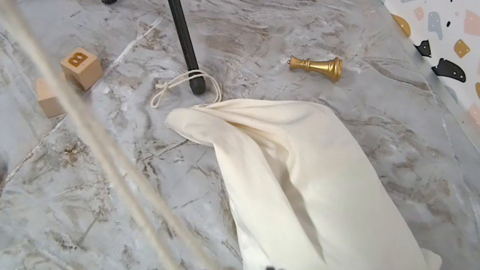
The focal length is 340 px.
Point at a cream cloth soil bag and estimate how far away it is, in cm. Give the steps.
Location: (322, 227)
Endpoints: (240, 251), (367, 160)
Apparent size = √((367 - 240)² + (251 - 160)²) = 156 px
Actual size ≈ 12.4 cm
Depth = focal length × actual size / apparent size = 340 × 12.4 / 156 = 27.0 cm
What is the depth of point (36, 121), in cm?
37.1
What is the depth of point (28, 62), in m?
0.415
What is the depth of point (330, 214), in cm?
26.3
